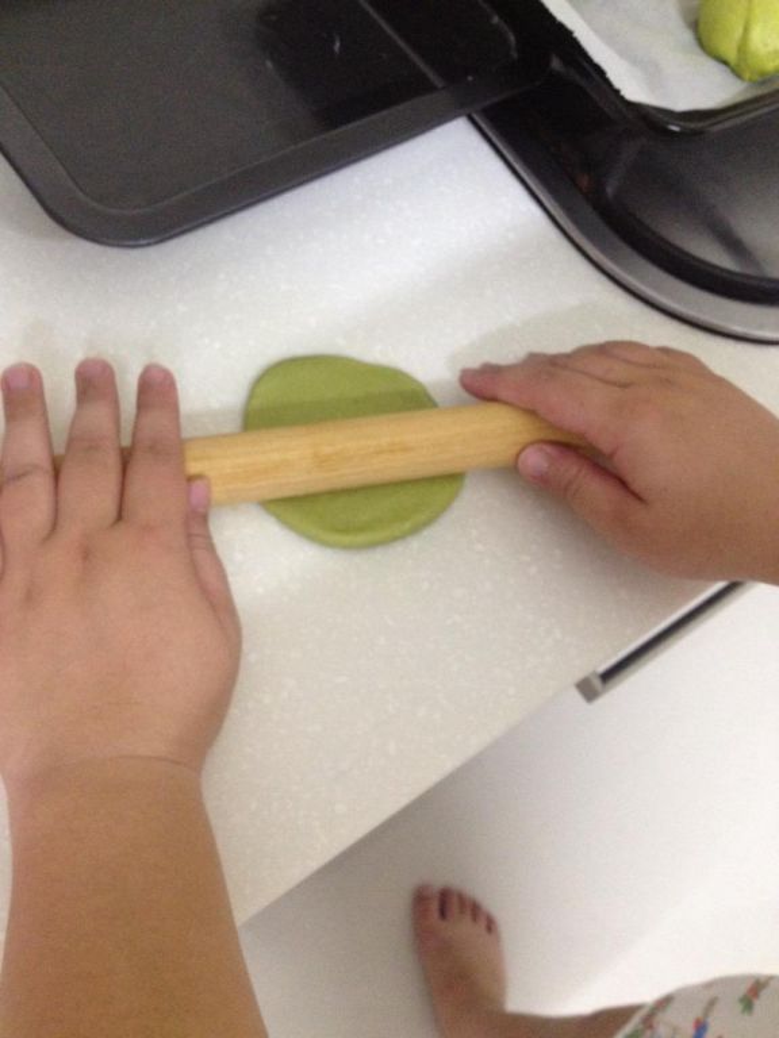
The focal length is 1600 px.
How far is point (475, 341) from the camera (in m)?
0.725
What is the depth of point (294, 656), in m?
0.649
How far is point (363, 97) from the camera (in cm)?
73.3
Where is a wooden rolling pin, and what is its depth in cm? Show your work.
Location: (365, 450)
Opposite edges: (187, 472), (579, 439)
Apparent size = √((579 - 187)² + (472 - 439)²) = 393 px
Physical size ≈ 16.2 cm
Distance = focal length · physical size / apparent size = 1600 · 16.2 / 393 = 66.0 cm
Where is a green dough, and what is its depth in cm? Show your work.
Location: (333, 402)
Opposite edges: (298, 358), (395, 539)
Apparent size = √((395 - 298)² + (539 - 358)²) = 205 px
Physical size ≈ 8.8 cm
Distance = focal length · physical size / apparent size = 1600 · 8.8 / 205 = 68.7 cm
